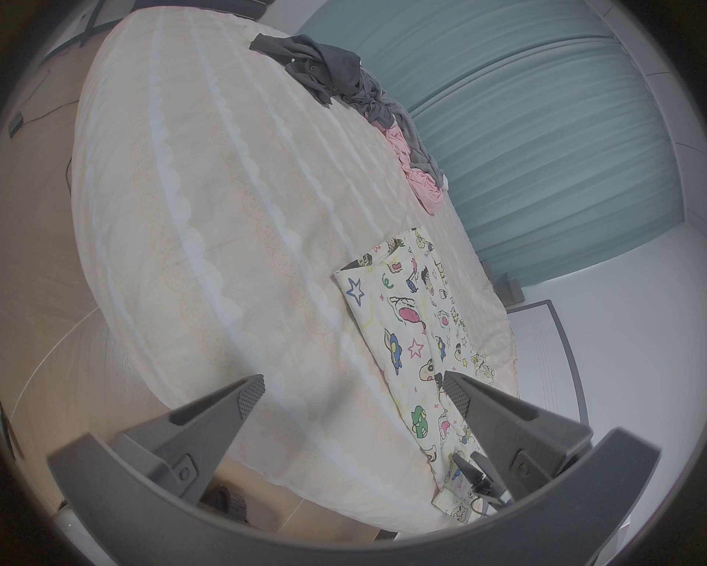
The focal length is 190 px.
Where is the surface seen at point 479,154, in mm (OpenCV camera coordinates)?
(926, -932, 1060)

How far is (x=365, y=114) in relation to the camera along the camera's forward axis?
0.456m

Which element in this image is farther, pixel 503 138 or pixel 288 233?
pixel 503 138

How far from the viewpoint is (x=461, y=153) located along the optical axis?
112.1cm

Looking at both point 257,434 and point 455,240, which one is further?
point 455,240

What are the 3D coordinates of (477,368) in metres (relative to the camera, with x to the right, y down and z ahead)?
(0.344, 0.234, 0.439)

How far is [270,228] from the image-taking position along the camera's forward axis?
6.12 inches

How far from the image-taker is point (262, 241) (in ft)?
0.483

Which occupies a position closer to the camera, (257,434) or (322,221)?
(257,434)

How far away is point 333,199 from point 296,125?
0.448 ft

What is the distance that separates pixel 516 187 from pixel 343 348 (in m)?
1.679

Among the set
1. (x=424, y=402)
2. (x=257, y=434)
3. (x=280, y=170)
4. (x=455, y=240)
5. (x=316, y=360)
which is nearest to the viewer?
(x=257, y=434)

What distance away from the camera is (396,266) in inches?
10.06

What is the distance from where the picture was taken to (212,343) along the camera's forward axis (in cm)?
10.3

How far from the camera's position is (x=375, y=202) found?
31.2 cm

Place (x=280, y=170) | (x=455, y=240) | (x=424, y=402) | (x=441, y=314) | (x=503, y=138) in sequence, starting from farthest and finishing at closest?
(x=503, y=138) → (x=455, y=240) → (x=441, y=314) → (x=424, y=402) → (x=280, y=170)

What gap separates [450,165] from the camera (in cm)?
120.9

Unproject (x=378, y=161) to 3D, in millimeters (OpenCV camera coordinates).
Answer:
(60, -278, 391)

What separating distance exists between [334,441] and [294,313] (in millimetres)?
120

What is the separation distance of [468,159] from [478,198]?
30.9cm

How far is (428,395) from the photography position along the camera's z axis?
0.807 ft

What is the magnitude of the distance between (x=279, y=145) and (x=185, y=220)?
5.87 inches

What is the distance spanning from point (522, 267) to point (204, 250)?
2030 millimetres
